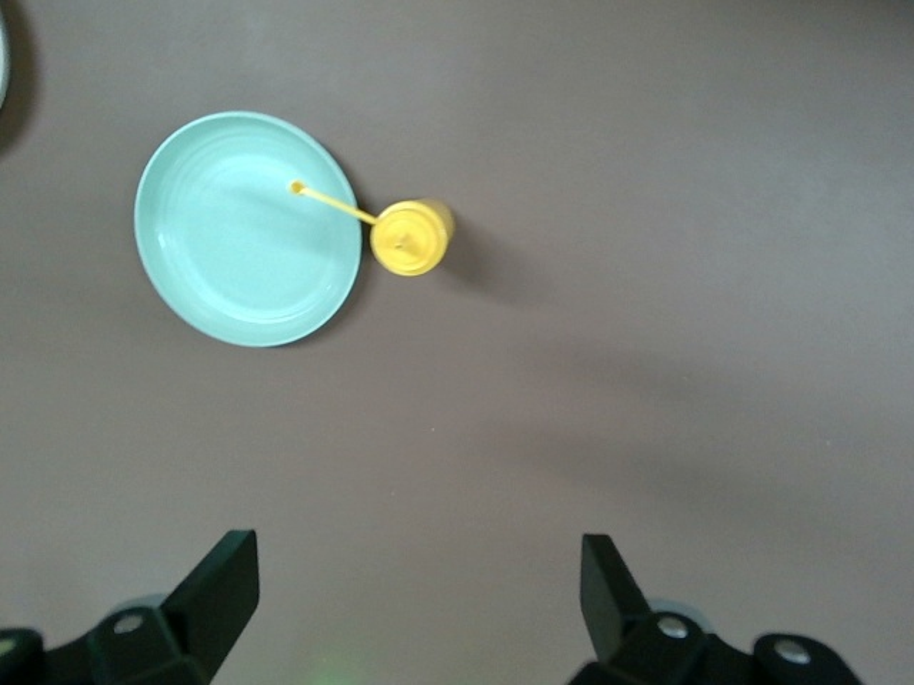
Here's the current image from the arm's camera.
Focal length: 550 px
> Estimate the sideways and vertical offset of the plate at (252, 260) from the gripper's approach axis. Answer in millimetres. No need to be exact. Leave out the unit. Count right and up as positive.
[-173, 97]
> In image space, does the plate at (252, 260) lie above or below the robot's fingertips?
above
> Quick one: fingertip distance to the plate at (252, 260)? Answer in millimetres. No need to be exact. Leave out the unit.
400
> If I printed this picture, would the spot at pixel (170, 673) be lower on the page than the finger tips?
yes
